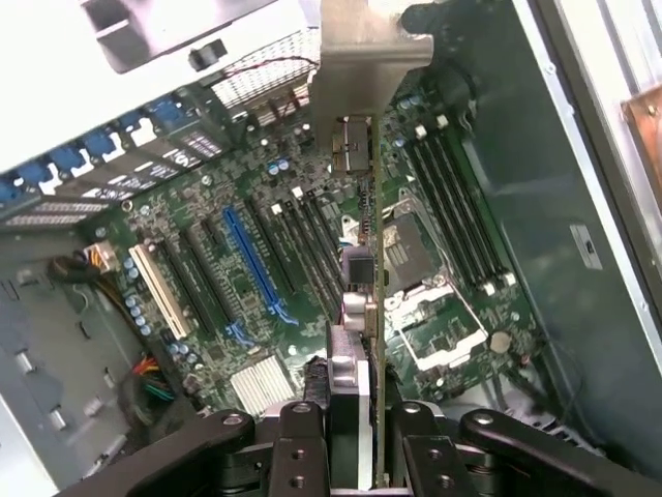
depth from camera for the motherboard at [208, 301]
354 millimetres from the camera.
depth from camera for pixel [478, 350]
371 millimetres from the camera.
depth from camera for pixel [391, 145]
351 millimetres from the camera.
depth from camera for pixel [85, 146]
231 millimetres from the camera.
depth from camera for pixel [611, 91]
382 millimetres from the camera.
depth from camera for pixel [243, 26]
194 millimetres from the camera.
